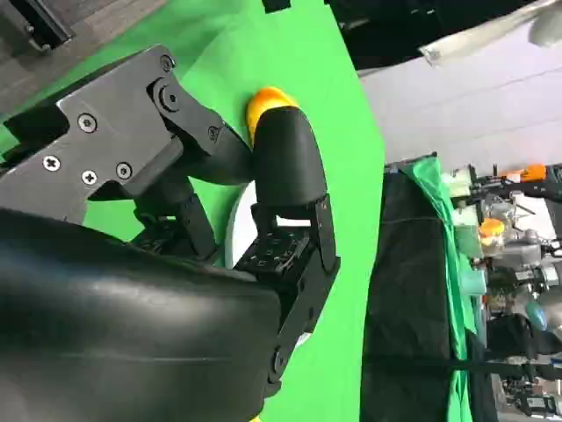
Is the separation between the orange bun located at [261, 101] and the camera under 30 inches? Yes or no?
yes
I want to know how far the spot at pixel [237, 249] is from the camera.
about 12.9 inches
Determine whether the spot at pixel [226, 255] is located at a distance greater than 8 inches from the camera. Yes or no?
yes
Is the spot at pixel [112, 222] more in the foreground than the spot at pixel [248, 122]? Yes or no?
yes
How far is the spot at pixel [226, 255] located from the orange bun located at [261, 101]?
about 7.4 inches
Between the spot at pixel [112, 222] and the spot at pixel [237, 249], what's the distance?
about 4.5 inches
